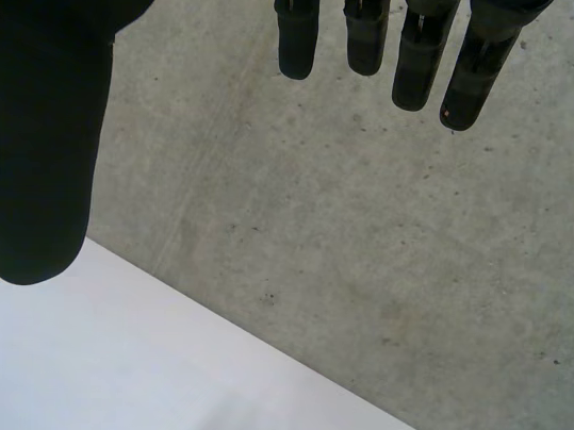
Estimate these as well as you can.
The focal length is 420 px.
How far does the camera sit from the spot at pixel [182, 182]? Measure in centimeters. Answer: ~73.4 cm
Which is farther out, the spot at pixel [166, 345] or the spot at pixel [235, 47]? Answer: The spot at pixel [235, 47]
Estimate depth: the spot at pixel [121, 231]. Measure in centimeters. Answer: ~76.7 cm
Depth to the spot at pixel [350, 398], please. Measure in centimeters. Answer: ~68.3 cm
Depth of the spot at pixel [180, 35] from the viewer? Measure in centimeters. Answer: ~70.9 cm
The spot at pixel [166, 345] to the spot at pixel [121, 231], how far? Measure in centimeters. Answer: ~27.8 cm
